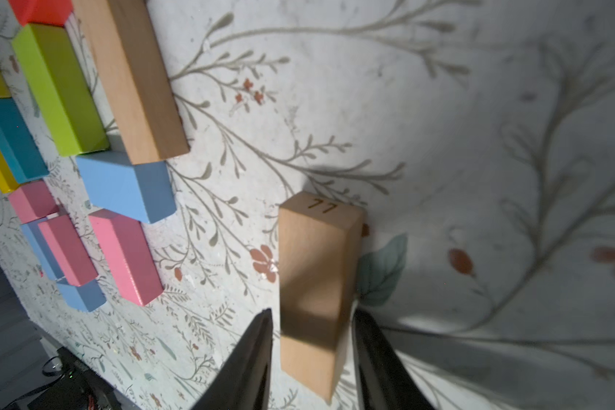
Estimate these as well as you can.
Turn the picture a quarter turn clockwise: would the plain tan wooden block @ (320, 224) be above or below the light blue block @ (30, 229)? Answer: Below
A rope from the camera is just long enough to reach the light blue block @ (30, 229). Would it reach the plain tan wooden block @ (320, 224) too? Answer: Yes
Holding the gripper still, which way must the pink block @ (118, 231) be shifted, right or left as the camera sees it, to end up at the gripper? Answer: Right
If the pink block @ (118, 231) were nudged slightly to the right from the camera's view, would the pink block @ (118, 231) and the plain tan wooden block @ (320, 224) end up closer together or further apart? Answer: Closer together
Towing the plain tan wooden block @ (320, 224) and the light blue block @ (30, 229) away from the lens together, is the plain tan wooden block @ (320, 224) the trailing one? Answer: Yes
